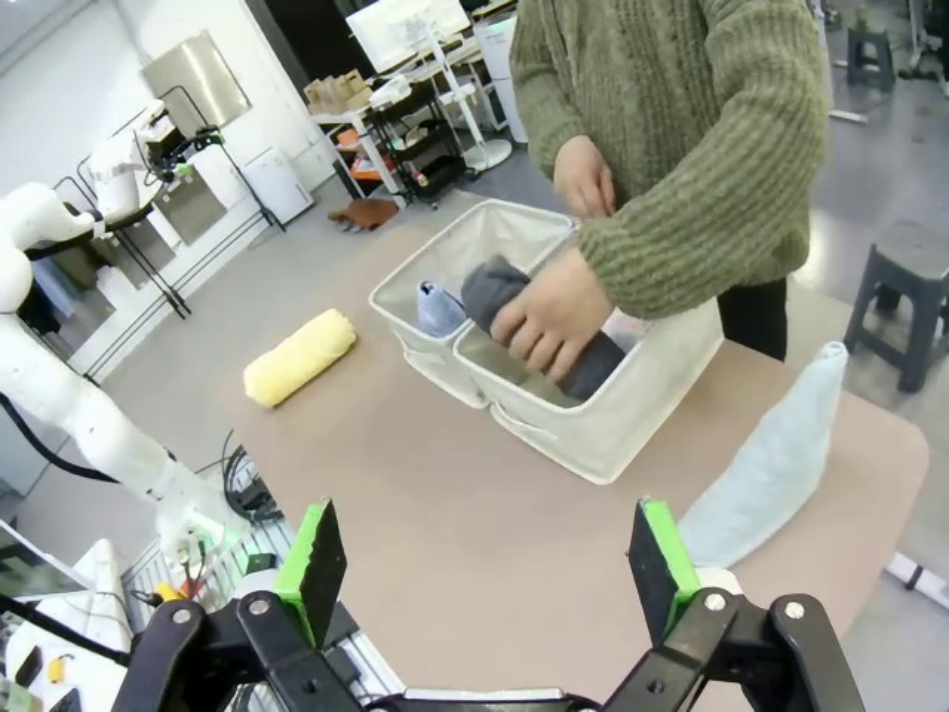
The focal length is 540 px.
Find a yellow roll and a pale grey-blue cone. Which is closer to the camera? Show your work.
Yellow roll: at (298, 359), depth: about 94.2 cm
Pale grey-blue cone: at (770, 463), depth: about 42.7 cm
Compare the depths: 42.7 < 94.2
Closer: pale grey-blue cone
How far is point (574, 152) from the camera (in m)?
0.655
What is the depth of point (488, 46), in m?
2.868
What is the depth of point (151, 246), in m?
3.762
